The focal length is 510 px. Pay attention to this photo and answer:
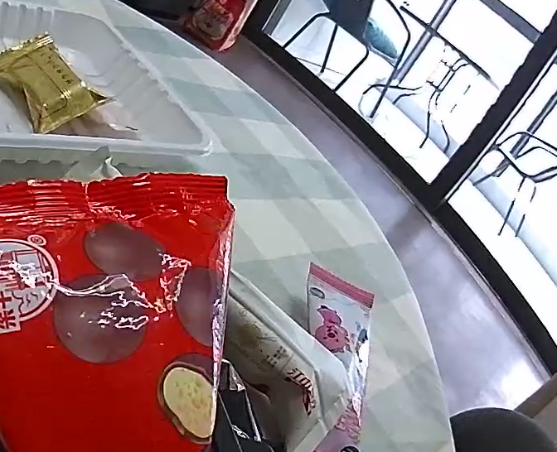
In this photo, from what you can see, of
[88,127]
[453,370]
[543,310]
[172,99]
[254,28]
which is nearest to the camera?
[88,127]

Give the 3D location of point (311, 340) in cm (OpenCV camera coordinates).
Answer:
(1.5, 4.8, 21.8)

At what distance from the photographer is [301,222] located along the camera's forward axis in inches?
15.33

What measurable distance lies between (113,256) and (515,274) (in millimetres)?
2601

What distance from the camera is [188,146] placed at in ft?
1.013

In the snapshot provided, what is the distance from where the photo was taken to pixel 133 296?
0.295ft

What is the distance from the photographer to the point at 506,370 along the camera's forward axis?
1812 mm

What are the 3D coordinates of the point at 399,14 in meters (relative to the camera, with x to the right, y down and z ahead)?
(0.774, -1.208, 2.769)

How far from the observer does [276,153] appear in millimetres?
466

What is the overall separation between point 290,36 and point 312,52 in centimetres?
16.7

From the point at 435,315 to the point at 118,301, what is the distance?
1754mm

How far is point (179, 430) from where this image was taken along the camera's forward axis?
0.085 m

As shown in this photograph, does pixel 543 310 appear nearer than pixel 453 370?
No

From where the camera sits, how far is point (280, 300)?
0.293 meters

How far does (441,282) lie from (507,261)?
0.718 metres

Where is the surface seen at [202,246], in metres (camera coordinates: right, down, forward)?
(-0.016, 0.004, 0.104)

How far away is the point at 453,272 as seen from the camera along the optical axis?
7.027 ft

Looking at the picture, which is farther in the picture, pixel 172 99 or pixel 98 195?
pixel 172 99

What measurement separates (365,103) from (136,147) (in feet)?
9.426

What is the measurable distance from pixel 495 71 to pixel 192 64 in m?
3.151

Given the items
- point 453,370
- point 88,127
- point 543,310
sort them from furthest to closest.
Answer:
point 543,310 → point 453,370 → point 88,127

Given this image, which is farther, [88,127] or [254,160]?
[254,160]

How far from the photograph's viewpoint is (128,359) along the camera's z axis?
0.084 m
